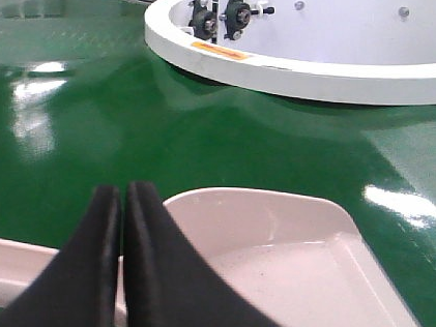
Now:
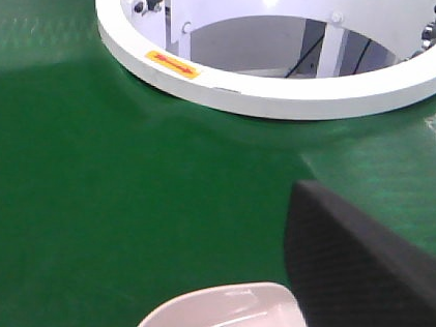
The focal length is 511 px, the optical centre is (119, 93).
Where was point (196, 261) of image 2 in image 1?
hidden
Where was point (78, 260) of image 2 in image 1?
hidden
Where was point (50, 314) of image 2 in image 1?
[68, 228]
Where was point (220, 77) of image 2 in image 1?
[268, 60]
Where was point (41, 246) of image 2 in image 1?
[67, 177]
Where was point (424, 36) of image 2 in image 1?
out of view
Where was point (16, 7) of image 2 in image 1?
[66, 26]
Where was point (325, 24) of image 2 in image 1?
hidden
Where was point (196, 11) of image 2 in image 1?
hidden
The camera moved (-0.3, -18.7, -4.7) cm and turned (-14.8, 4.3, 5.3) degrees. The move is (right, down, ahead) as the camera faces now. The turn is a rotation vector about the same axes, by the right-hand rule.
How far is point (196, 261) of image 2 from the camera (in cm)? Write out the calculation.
In image 1: hidden, so can't triangulate
Estimated depth ≈ 47.5 cm
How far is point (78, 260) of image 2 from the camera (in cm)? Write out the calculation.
In image 1: hidden, so can't triangulate
Estimated depth ≈ 48.5 cm
